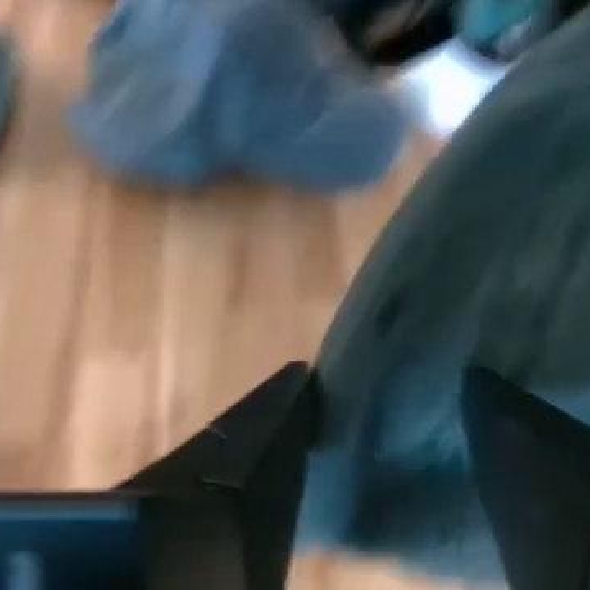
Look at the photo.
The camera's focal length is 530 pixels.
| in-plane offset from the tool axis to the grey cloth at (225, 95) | Left: 0.089 m / up: 0.062 m |
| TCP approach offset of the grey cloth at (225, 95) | 0.256 m |
